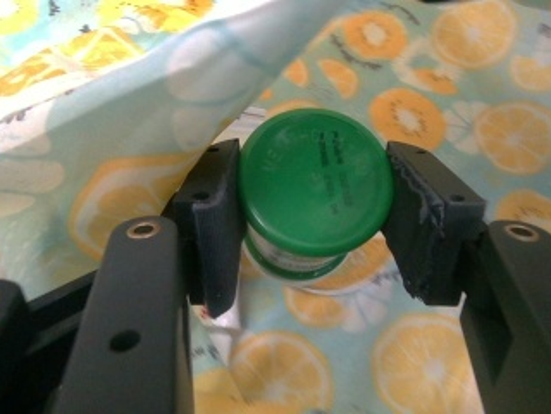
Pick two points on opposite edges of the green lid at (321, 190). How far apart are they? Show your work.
Actual size ≈ 3.8 cm
Opposite edges: (242, 204), (393, 179)
Apparent size = √((393 − 242)² + (204 − 179)²) = 153 px
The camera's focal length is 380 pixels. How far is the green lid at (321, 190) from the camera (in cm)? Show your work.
Depth = focal length × actual size ÷ apparent size = 380 × 3.8 ÷ 153 = 9.4 cm
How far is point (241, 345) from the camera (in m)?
0.170
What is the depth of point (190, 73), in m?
0.068
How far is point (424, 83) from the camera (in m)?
0.241
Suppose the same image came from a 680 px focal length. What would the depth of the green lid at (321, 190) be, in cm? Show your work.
Depth = focal length × actual size ÷ apparent size = 680 × 3.8 ÷ 153 = 16.9 cm
